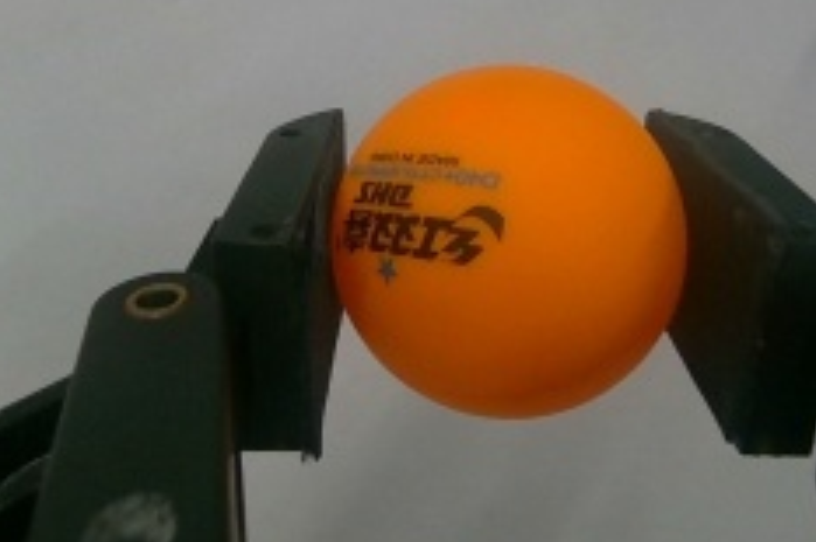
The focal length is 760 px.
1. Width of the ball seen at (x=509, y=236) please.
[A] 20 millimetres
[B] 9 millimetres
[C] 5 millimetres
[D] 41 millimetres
D
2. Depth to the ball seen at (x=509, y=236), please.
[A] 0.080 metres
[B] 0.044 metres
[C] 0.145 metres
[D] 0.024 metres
A
